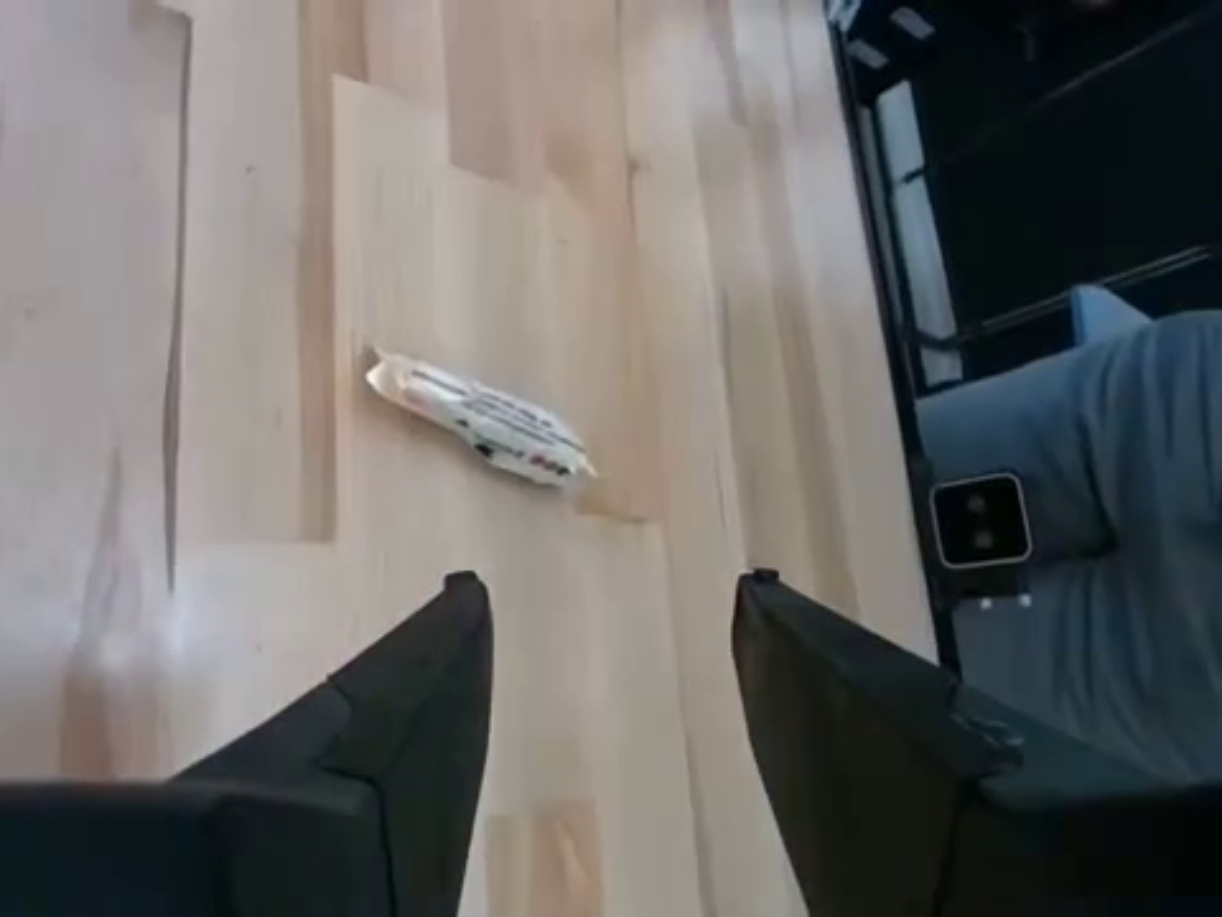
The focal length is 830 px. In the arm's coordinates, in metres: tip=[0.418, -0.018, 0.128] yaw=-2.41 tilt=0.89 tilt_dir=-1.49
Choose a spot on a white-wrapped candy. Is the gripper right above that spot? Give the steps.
White-wrapped candy: at (515, 431)
Spot straight below the gripper: (272, 673)
Error right in the image ≈ 0.065 m
Error up in the image ≈ 0.076 m
Image right, in the arm's axes = (cos(yaw), sin(yaw)) = (cos(-2.41), sin(-2.41)) = (-0.744, -0.668)
Image up, in the arm's axes = (-sin(yaw), cos(yaw)) = (0.668, -0.744)
Move = error right * image right + error up * image up = 0.065 * (-0.744, -0.668) + 0.076 * (0.668, -0.744) = (0.002, -0.100) m
Goal = tip + move = (0.418, -0.018) + (0.002, -0.100) = (0.420, -0.118) m
Distance to move = sqrt(0.002^2 + (-0.100)^2) = 0.100 m
Lined up (within 0.02 m)? 0.100 >= 0.02, so no
